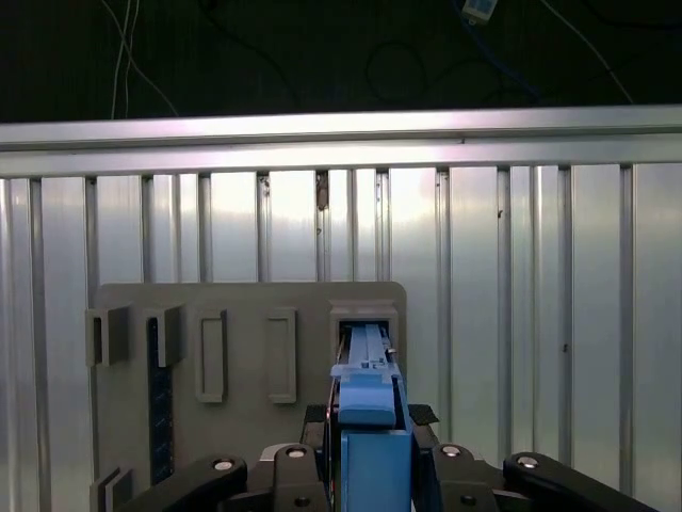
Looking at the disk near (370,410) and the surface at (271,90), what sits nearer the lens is the disk near (370,410).
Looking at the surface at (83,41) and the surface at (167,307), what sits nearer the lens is the surface at (167,307).
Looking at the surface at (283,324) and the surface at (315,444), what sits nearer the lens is the surface at (315,444).
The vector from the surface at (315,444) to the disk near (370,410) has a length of 0.018 metres.
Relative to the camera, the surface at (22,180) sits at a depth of 0.287 metres.
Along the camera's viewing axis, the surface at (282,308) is 0.266 metres out.
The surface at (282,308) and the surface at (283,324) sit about 0.010 metres from each other.
